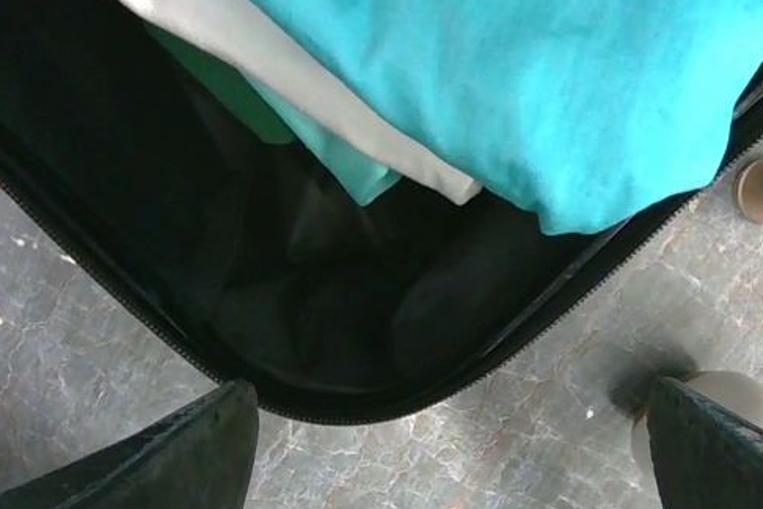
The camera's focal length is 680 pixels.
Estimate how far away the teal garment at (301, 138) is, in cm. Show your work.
True size ≈ 10.5 cm
Edges: (162, 45), (382, 192)
Size in the image = √((382 − 162)² + (192 − 45)²) = 265 px
Distance = focal length × true size / size in the image = 680 × 10.5 / 265 = 26.9 cm
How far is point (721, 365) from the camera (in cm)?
33.1
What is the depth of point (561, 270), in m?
0.210
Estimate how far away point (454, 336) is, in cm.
22.5
